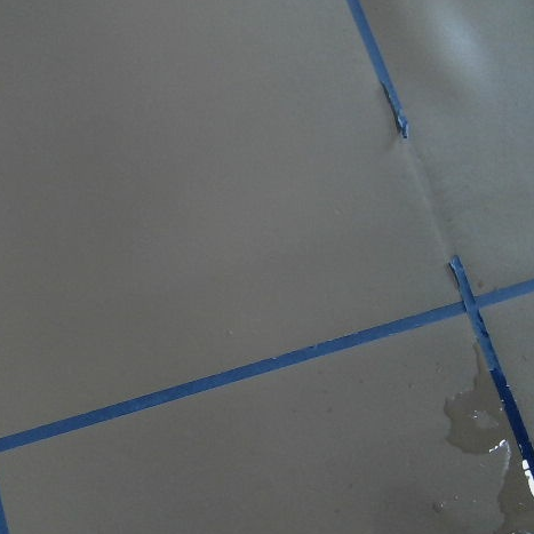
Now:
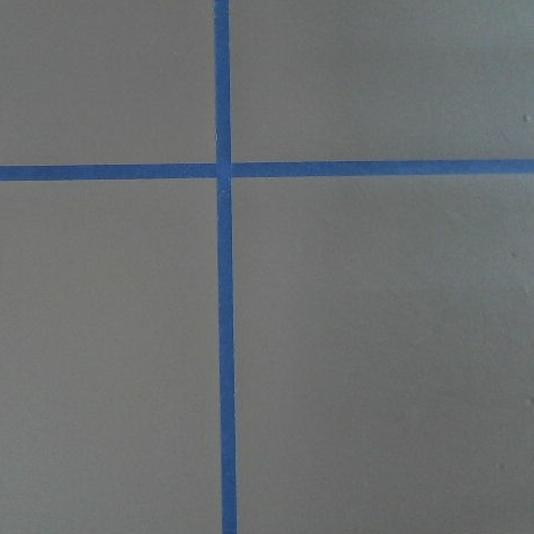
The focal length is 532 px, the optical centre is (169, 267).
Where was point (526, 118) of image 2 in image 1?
[230, 332]
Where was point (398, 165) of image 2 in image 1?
[133, 402]
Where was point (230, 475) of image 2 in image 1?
out of view
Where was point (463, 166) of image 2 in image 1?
[188, 387]
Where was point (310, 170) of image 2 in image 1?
[59, 428]
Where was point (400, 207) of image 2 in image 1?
[144, 438]
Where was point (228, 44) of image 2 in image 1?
out of view
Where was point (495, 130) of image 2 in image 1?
[207, 349]
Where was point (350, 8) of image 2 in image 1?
[61, 282]
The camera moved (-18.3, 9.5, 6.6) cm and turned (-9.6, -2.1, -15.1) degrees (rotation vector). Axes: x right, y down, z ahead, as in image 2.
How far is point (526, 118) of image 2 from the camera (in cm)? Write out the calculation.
In image 1: (230, 332)
Lens distortion: small
With the camera's turn undone = (230, 332) rotated by (9.6, 2.1, 15.1) degrees = (242, 260)
Shift in x = 242 - 526 = -284 px
Pixels from centre = 242 - 169 = 73 px
Depth = (focal length * move right - pixels from centre * move ahead) / shift = (532 * (-18.3) - 73 * 6.6) / (-284) = (-9735.6 - 481.8) / (-284) = -10217.4 / (-284) = 36.0 cm
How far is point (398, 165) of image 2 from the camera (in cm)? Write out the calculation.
In image 1: (133, 402)
Lens distortion: small
With the camera's turn undone = (133, 402) rotated by (9.6, 2.1, 15.1) degrees = (132, 300)
Shift in x = 132 - 398 = -266 px
Pixels from centre = 132 - 169 = -37 px
Depth = (focal length * move right - pixels from centre * move ahead) / shift = (532 * (-18.3) - (-37) * 6.6) / (-266) = (-9735.6 - (-244.2)) / (-266) = -9491.4 / (-266) = 35.7 cm
